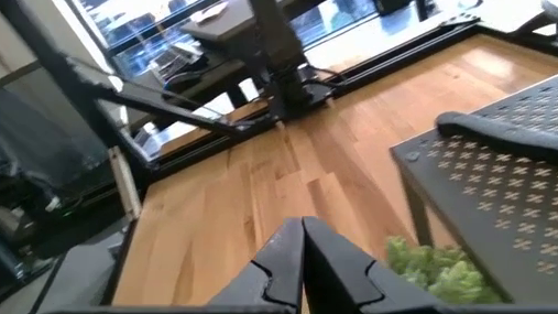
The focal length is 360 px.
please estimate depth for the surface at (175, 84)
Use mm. about 974 mm
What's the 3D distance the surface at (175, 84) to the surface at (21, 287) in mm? about 2311 mm
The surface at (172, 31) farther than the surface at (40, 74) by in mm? about 1823 mm
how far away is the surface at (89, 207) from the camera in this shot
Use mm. about 770 mm
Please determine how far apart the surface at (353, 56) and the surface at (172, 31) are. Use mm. about 3083 mm
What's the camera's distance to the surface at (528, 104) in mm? about 265 mm
